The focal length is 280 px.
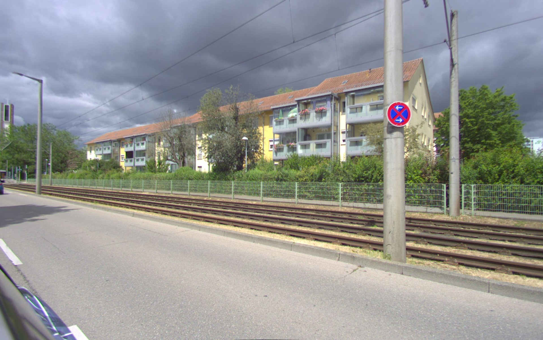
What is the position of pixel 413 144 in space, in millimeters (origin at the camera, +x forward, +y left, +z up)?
(16978, -8801, 1405)

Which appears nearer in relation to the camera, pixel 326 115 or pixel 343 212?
pixel 343 212

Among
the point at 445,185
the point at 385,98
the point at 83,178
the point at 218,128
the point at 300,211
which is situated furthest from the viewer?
the point at 83,178

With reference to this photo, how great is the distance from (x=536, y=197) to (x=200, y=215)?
41.2ft

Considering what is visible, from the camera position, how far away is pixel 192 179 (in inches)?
974

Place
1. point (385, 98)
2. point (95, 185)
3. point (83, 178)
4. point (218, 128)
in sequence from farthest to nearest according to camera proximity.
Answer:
point (83, 178) > point (95, 185) > point (218, 128) > point (385, 98)

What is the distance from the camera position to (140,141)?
49484mm

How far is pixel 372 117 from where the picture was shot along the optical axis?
2154cm

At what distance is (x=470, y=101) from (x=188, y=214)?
134 feet

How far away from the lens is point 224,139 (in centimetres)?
2140

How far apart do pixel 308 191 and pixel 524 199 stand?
31.5ft

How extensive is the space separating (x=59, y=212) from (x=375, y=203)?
14.4 m

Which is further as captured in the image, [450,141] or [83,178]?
[83,178]

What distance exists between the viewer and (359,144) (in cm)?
2225

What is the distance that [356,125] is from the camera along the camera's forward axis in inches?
949

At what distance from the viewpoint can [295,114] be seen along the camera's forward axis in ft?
89.7

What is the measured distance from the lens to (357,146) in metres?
22.2

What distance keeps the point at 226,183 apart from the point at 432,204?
1388 centimetres

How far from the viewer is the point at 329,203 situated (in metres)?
14.5

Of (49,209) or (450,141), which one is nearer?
(49,209)

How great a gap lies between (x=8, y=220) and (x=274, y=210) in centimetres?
1000

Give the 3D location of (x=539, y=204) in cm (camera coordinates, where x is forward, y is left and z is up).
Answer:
(871, -839, -106)

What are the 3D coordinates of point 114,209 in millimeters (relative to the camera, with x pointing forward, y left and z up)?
(12741, 6875, -1781)
